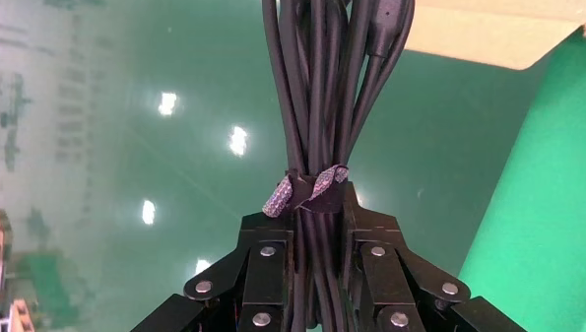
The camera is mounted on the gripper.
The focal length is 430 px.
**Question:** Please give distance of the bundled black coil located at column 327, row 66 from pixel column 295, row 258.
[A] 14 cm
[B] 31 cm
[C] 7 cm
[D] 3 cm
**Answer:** [C] 7 cm

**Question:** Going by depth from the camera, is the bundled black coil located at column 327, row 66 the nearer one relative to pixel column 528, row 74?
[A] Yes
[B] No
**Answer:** [A] Yes

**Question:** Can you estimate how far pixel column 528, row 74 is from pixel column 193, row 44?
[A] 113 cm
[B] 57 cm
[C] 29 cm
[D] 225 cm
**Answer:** [B] 57 cm

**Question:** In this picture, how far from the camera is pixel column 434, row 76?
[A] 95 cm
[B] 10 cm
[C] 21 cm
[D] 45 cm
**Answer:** [D] 45 cm

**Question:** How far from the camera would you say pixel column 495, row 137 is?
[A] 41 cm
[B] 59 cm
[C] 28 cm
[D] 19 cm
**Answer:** [A] 41 cm

